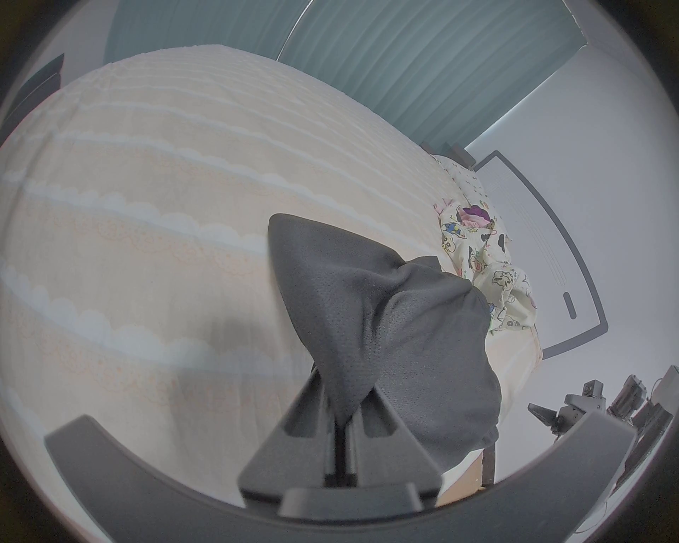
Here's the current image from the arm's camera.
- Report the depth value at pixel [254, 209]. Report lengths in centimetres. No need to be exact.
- About 13 cm.
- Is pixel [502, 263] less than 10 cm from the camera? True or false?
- False.
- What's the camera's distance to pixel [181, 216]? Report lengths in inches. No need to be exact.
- About 4 in.
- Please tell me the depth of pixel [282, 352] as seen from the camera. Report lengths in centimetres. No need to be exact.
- About 10 cm.
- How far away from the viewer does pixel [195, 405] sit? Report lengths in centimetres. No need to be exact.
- About 6 cm.
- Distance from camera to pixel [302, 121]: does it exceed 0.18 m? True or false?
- True.
